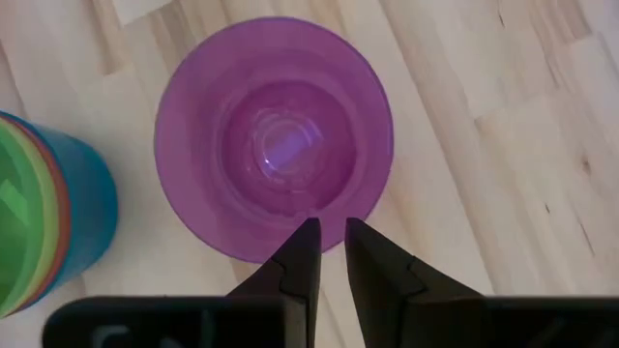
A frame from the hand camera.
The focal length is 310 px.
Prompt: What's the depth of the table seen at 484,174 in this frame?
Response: 17.9 centimeters

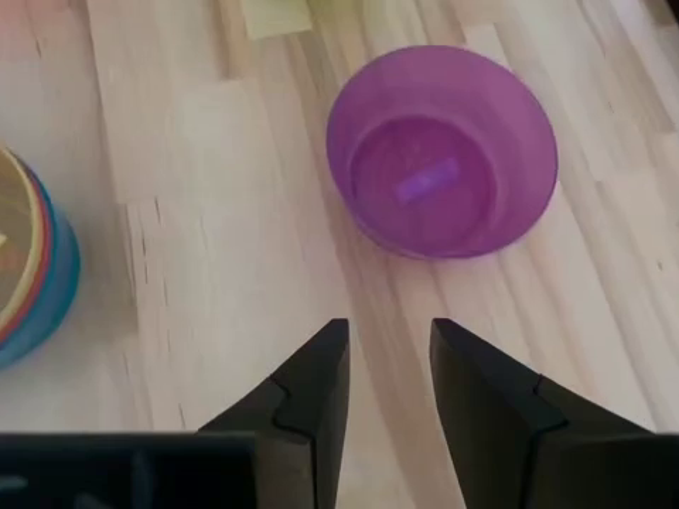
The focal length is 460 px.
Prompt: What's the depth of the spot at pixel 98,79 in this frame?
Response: 27.8 centimeters

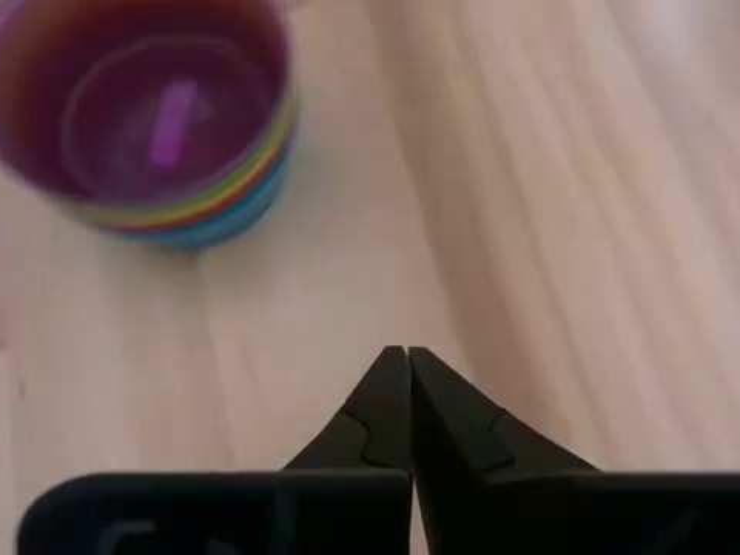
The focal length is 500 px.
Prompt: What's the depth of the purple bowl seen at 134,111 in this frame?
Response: 22.9 centimeters

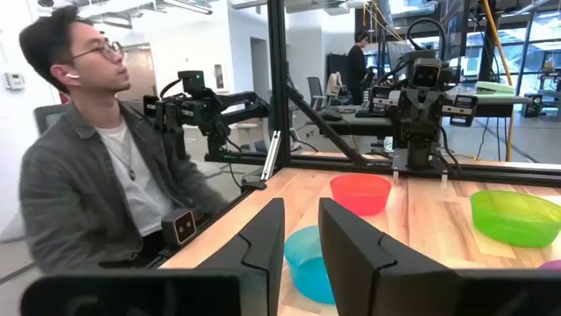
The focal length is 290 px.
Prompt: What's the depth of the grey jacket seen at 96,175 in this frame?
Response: 56.6 centimeters

